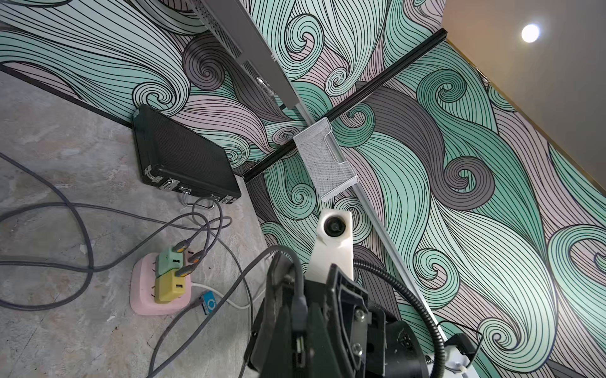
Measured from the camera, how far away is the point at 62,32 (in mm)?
390

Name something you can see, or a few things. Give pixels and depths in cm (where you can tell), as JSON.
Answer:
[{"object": "pink power strip", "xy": [139, 294], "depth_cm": 35.0}, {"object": "grey cable", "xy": [298, 295]}]

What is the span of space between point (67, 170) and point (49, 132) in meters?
0.074

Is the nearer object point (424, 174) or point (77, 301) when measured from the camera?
point (77, 301)

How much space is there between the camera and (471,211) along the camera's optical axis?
26.24 inches

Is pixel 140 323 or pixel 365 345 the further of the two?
pixel 140 323

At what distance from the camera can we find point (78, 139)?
0.416 metres

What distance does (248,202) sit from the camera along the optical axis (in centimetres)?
87.3

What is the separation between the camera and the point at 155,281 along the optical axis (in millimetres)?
377

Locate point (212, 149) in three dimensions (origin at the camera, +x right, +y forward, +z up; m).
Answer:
(-0.290, 0.714, 0.138)

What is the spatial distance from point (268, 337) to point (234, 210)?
2.172ft

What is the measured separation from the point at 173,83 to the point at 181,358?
1.911 feet

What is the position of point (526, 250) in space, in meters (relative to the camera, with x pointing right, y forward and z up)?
(0.645, 0.600, -0.151)

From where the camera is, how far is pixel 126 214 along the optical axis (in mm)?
421

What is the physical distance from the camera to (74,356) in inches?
10.80

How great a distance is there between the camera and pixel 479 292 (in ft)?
2.039

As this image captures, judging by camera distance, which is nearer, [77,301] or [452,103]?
[77,301]

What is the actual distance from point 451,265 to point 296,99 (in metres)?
0.662
